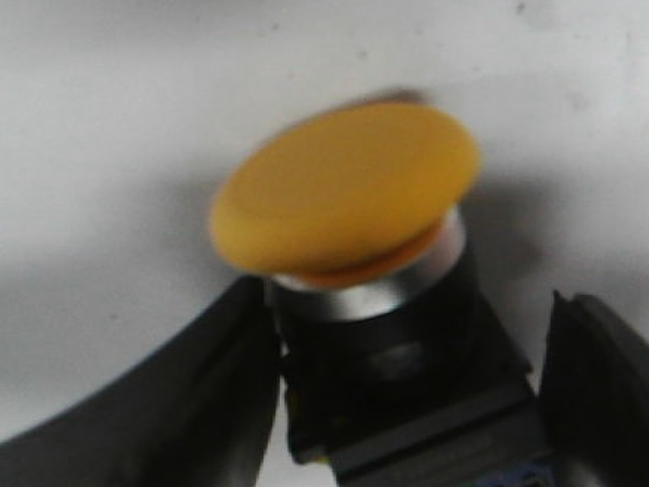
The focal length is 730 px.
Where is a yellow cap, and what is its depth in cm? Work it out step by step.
Position in the image: (344, 185)
Opposite edges: (226, 262), (455, 119)
Apparent span = √((455 − 226)² + (262 − 119)²) = 270 px
Actual span ≈ 3.9 cm
Depth = focal length × actual span / apparent span = 730 × 3.9 / 270 = 10.5 cm
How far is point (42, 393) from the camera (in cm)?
12.1
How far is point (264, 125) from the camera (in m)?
0.114
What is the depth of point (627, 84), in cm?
12.5
